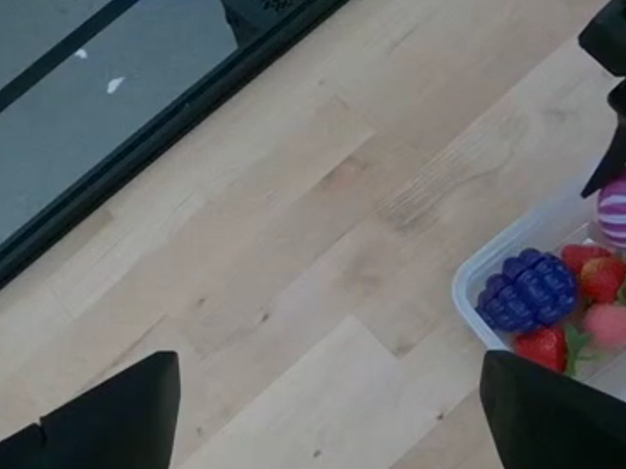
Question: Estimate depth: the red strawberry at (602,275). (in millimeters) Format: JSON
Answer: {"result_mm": 332}

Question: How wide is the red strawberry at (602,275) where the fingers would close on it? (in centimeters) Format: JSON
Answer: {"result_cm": 2.4}

